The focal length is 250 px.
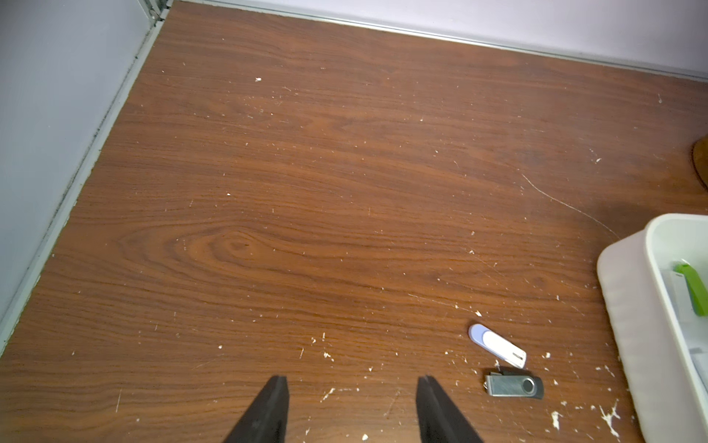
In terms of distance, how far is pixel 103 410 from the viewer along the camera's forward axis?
0.214 m

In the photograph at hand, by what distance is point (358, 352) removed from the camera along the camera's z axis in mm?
248

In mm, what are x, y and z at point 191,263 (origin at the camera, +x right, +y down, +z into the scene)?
(-172, 26, 263)

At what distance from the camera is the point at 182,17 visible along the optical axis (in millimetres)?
384

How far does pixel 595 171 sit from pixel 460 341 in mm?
315

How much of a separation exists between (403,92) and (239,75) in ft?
0.788

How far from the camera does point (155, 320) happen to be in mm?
241

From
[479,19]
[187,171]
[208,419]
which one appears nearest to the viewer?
[208,419]

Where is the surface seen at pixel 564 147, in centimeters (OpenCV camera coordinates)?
(30.7, -12.3, 36.3)

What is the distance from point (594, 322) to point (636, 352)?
3.9 cm

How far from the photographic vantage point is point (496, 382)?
0.241m

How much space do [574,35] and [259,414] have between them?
657mm

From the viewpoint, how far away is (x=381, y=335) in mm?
256

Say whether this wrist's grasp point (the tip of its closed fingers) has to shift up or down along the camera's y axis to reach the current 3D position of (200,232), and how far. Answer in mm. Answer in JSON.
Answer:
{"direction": "up", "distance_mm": 54}

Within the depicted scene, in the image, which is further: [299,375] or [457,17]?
[457,17]

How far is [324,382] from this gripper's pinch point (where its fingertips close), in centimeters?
16.5

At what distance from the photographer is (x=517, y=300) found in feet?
0.921

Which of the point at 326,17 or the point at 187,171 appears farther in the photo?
the point at 326,17

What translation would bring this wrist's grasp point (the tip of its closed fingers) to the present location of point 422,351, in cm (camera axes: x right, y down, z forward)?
(7.0, 5.9, 15.9)

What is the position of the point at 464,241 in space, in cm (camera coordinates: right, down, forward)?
(13.2, 0.6, 29.9)

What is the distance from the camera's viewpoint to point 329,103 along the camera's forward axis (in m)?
0.351

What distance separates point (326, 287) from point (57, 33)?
0.428 metres

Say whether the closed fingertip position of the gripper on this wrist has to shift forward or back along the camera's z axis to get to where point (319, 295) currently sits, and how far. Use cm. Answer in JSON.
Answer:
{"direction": "forward", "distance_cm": 16.8}

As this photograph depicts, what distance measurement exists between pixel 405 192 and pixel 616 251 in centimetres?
23.8

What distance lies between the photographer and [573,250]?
1.013 feet

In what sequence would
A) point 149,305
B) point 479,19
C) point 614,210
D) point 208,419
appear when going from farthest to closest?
point 479,19 > point 614,210 > point 149,305 > point 208,419
